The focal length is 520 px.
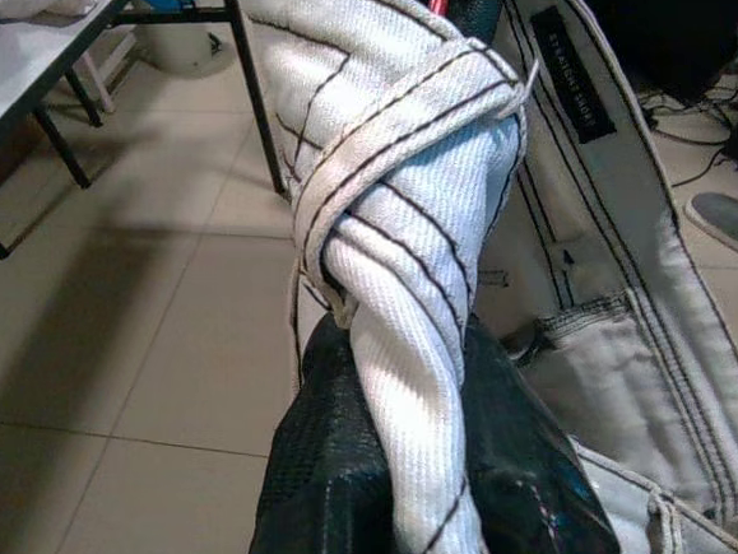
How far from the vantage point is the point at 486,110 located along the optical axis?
6.7 cm

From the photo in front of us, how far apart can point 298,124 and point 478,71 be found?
0.027 m

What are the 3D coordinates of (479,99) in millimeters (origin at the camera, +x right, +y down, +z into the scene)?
(14, -23, 66)

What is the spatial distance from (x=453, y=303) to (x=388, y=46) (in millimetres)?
39

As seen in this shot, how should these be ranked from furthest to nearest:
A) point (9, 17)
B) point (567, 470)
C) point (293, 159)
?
1. point (9, 17)
2. point (293, 159)
3. point (567, 470)

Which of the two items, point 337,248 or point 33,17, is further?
point 33,17

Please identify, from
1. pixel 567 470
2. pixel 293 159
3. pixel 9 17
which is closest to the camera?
pixel 567 470

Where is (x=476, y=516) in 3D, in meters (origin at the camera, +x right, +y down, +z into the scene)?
(0.012, 0.026, 0.055)

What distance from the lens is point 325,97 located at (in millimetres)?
73

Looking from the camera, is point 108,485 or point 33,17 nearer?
point 33,17

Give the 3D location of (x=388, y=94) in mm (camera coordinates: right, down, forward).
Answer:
(2, -23, 66)

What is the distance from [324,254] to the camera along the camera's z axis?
0.064 metres

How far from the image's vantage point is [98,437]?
0.915 metres

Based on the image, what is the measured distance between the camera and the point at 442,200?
0.062 metres

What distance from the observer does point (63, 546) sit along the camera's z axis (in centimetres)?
83.1

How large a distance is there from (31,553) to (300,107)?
1.050 meters

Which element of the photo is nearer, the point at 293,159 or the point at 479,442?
the point at 479,442

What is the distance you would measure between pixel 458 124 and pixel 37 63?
0.546m

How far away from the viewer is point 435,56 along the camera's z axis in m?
0.070

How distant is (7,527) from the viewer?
847mm

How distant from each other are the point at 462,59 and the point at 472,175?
0.055ft

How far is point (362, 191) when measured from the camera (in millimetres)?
62

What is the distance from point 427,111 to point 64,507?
3.421ft
